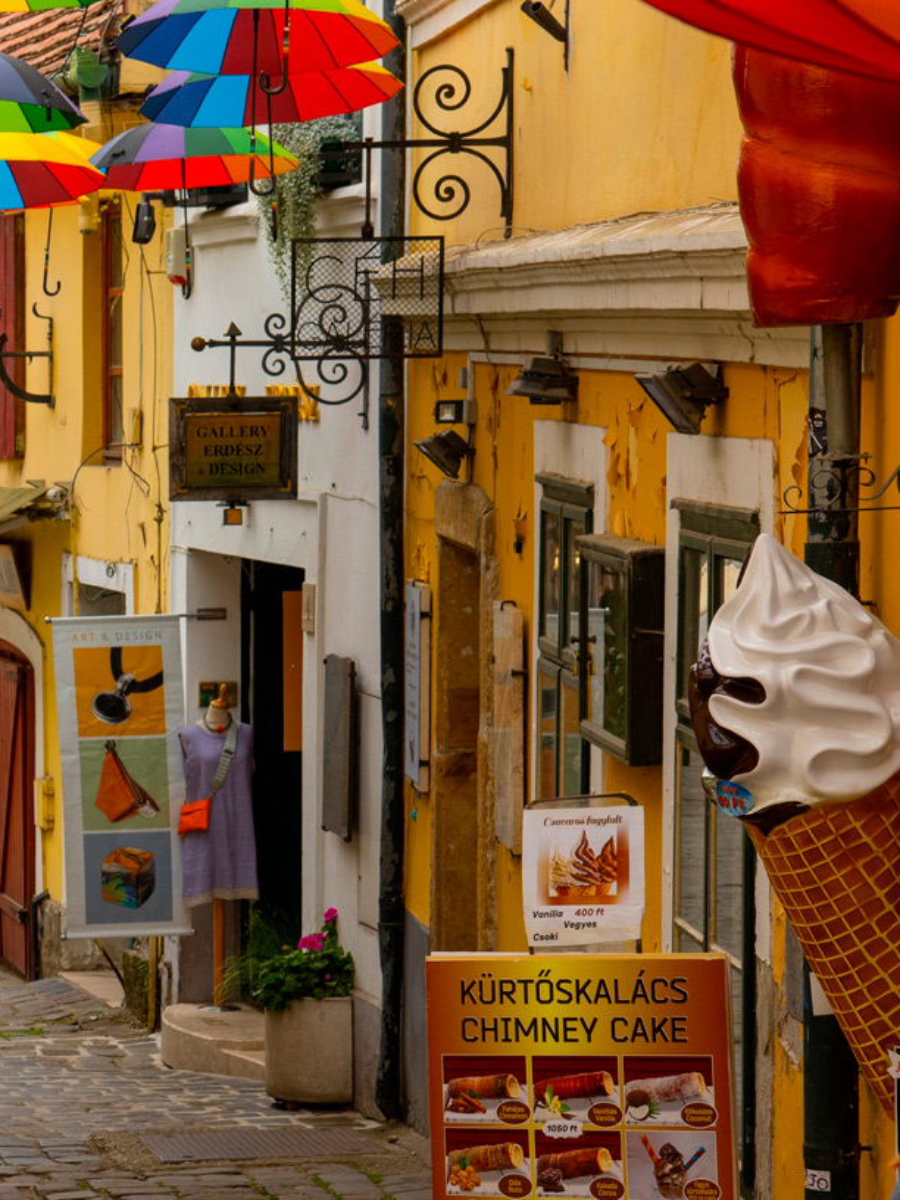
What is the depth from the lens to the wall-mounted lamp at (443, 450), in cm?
1801.6
